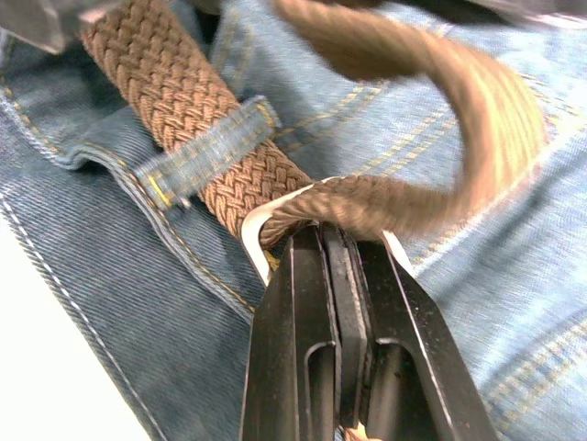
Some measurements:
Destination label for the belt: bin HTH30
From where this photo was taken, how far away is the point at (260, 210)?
0.098 m
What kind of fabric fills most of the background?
Blue denim
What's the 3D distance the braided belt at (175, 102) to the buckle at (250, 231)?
0.044 m
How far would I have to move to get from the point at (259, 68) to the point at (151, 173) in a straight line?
0.058 m
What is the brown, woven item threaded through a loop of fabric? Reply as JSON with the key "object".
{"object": "braided belt"}
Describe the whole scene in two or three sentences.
A brown braided belt runs through a belt loop on a pair of blue jeans and passes through a pale metal buckle. Part of the belt is raised and curves up toward the camera. Black gripper fingers reach in from the bottom, close to the buckle, and a plain white area shows at the lower left.
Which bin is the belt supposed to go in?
Bin HTH30
